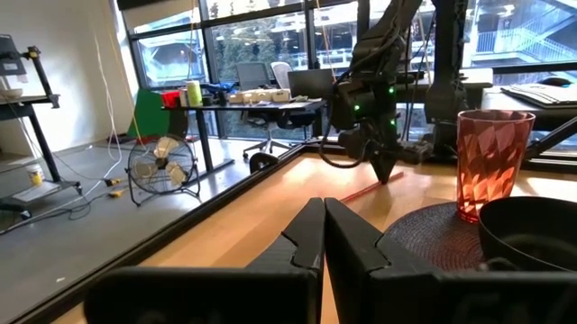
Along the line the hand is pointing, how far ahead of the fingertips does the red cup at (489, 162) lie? 0.294 m
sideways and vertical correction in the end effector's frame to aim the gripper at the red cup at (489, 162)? Right: 0.271 m, down: 0.083 m
